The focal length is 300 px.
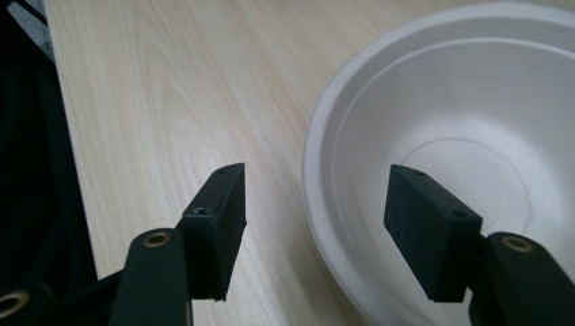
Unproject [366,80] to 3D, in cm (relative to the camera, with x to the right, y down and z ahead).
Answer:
(3.3, -3.4, 12.1)

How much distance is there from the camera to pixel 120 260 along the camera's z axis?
0.493 ft

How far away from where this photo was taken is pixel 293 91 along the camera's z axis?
17.0 centimetres

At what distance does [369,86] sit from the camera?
12.1 centimetres

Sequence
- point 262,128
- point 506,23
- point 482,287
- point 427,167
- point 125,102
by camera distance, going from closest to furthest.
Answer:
point 482,287, point 506,23, point 427,167, point 262,128, point 125,102

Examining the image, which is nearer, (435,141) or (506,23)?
(506,23)

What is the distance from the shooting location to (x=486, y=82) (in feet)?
0.421

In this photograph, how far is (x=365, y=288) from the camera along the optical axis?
0.087m

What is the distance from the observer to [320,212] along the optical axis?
9.9cm

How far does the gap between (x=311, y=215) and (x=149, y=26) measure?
0.629ft

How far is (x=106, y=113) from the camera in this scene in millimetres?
188

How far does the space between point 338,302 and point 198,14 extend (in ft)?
0.661

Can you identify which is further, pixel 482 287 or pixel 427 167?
pixel 427 167

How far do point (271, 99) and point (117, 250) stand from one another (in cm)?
11.6

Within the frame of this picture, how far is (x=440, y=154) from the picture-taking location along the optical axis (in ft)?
0.469

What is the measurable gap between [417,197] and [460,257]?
1.8 centimetres

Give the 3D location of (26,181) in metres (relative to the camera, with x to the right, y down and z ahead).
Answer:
(-0.199, 0.014, 0.224)

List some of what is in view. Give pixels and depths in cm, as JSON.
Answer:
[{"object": "white bowl", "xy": [434, 136], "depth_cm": 14.5}]
